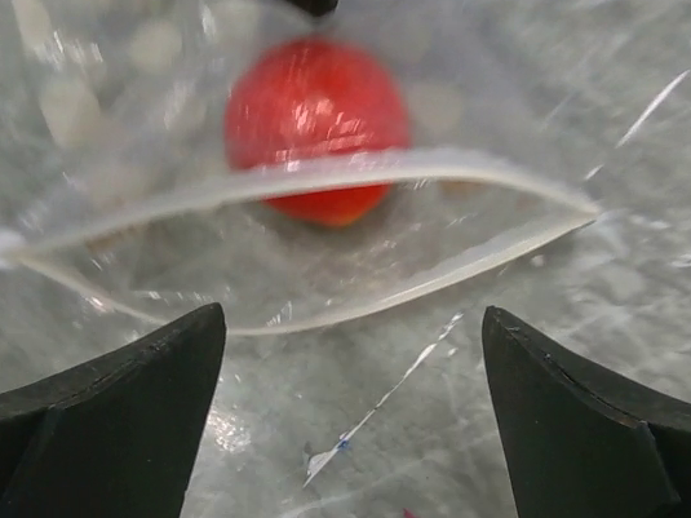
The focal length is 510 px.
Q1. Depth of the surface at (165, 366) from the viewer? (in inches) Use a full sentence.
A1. Relative to the camera, the surface at (165, 366) sits at a depth of 4.3 inches.

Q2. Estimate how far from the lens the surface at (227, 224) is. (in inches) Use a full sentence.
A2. The surface at (227, 224) appears at a camera distance of 9.8 inches.

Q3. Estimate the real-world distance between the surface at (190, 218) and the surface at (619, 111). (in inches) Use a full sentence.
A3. The Euclidean distance from the surface at (190, 218) to the surface at (619, 111) measures 8.9 inches.

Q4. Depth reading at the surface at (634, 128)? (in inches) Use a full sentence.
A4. Judging by eye, the surface at (634, 128) is 10.1 inches from the camera.

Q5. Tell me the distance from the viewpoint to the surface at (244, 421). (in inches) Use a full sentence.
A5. The surface at (244, 421) is at a depth of 8.9 inches.

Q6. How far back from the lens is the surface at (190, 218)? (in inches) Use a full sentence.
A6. The camera sees the surface at (190, 218) at a depth of 9.8 inches.

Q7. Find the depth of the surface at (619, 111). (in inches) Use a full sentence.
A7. The range from the camera to the surface at (619, 111) is 10.2 inches.

